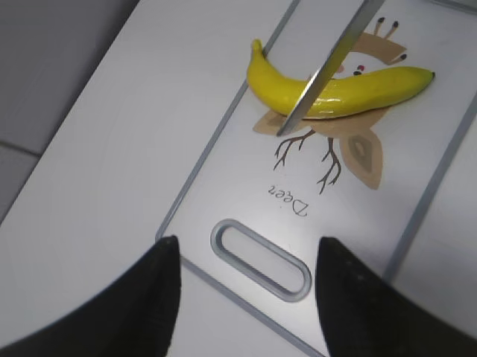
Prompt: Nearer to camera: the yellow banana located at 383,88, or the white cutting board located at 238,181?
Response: the yellow banana

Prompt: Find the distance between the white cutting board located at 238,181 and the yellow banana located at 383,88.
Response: 6.6 inches

